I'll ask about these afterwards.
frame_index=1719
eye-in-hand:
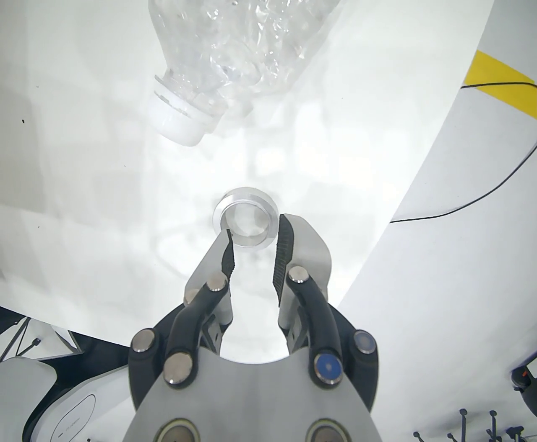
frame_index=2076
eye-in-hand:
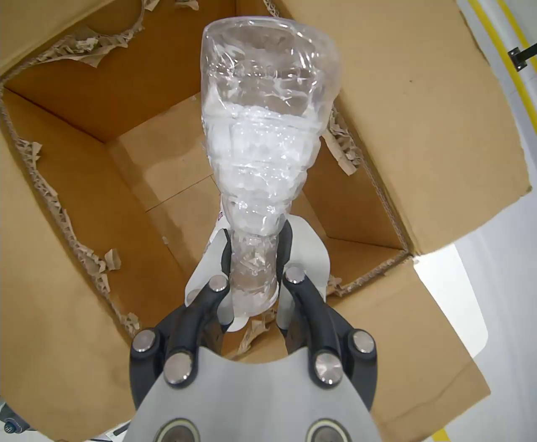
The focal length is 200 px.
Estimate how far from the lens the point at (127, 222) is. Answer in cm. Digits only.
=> 23.9
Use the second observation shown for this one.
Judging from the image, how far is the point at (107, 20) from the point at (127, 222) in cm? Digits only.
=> 19.4
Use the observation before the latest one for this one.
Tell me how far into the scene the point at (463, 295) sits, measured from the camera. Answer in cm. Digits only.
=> 86.6
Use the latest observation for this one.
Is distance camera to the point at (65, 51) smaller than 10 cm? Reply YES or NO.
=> NO
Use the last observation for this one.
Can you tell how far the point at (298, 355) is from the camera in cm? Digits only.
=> 6.0
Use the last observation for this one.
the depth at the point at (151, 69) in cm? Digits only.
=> 21.1
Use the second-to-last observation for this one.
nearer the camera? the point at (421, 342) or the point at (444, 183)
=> point at (444, 183)
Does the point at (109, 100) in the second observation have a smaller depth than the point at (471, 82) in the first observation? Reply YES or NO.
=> YES
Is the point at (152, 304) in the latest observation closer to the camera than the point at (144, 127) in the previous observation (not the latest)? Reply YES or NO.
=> NO
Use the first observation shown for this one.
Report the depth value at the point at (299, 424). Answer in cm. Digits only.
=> 4.7
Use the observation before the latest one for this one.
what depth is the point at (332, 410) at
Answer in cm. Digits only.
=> 5.0
